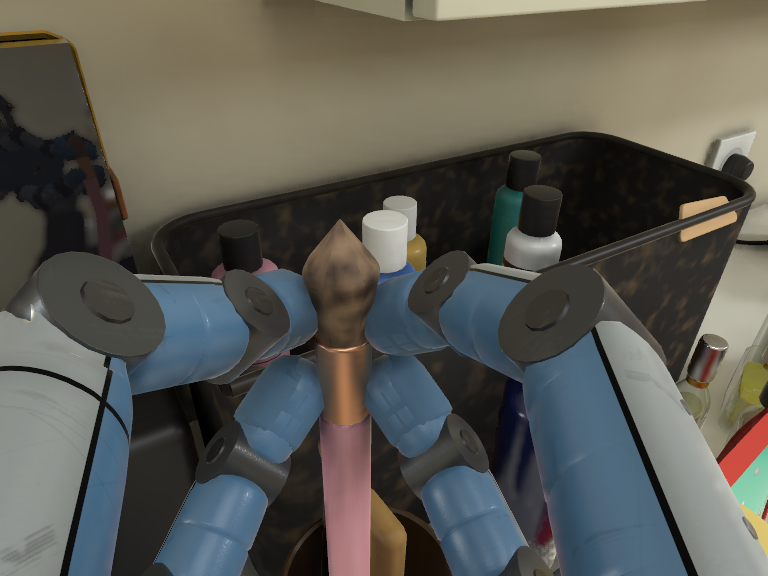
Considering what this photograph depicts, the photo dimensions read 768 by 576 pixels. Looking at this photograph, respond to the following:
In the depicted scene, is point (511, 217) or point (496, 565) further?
point (511, 217)

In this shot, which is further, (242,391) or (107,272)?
(242,391)

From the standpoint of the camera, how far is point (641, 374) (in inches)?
2.45

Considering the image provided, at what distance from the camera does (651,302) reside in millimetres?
411

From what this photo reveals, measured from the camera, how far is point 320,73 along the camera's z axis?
393mm

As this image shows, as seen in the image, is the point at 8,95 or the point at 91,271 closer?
the point at 91,271

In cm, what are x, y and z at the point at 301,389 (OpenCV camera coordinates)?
(-2.0, 2.4, 13.1)

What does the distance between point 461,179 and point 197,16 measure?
254 mm

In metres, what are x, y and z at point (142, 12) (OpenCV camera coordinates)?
(-0.142, -0.162, 0.319)

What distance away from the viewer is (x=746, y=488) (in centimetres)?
33.4

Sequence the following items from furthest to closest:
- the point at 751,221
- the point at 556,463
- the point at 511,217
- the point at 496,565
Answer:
the point at 751,221, the point at 511,217, the point at 496,565, the point at 556,463

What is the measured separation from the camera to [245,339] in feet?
0.314

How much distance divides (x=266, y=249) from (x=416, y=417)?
1.036 feet

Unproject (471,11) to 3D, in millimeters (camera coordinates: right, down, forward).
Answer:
(34, -108, 212)

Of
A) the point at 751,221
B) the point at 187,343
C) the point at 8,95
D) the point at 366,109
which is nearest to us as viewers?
the point at 187,343

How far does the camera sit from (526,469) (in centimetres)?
30.4

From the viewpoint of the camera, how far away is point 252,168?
0.401m

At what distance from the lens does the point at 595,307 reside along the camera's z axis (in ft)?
0.235

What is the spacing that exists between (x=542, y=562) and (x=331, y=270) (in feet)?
0.259

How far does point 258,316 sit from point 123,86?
0.299 m

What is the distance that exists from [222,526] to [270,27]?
33.4 centimetres

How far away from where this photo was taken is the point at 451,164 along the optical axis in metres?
0.478

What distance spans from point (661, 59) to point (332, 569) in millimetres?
613
